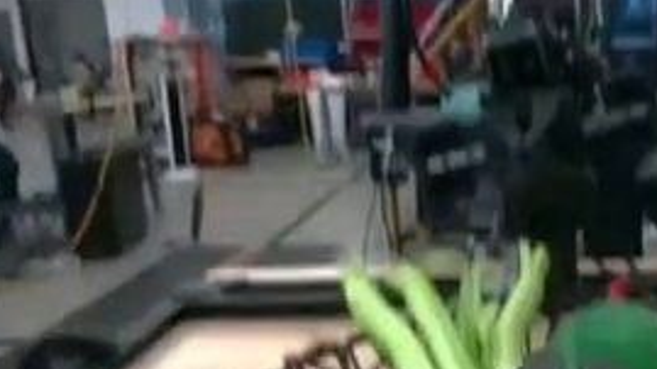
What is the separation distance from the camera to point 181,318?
605mm

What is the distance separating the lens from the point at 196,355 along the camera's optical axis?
1.748ft

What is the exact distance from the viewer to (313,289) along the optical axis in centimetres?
61.2

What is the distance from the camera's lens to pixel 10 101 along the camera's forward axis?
4.10m

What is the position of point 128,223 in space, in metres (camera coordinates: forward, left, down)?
(3.670, 0.836, 0.179)

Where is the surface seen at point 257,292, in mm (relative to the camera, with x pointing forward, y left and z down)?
(619, 51, 82)

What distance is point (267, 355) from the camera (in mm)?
521

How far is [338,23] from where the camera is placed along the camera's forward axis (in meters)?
4.35

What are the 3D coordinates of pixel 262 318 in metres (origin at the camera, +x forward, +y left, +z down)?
(0.578, 0.044, 0.096)

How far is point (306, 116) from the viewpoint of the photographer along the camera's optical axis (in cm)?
445.8

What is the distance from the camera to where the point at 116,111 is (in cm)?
412.4

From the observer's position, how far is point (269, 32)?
4.42 meters
